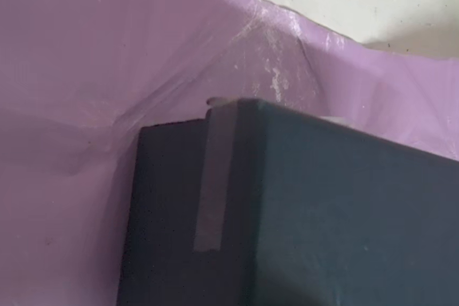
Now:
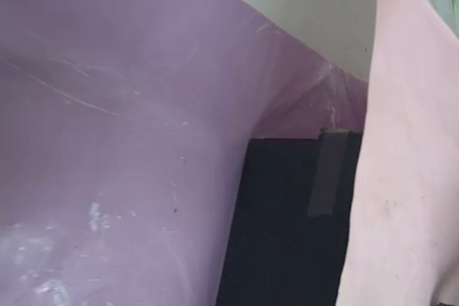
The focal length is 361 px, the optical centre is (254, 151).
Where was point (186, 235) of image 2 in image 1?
hidden
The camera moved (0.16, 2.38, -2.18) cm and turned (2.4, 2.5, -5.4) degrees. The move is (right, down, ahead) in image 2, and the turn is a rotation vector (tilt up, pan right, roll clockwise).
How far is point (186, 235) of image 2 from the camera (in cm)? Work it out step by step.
Same point in image 1: hidden, so can't triangulate
Depth ≈ 17.9 cm
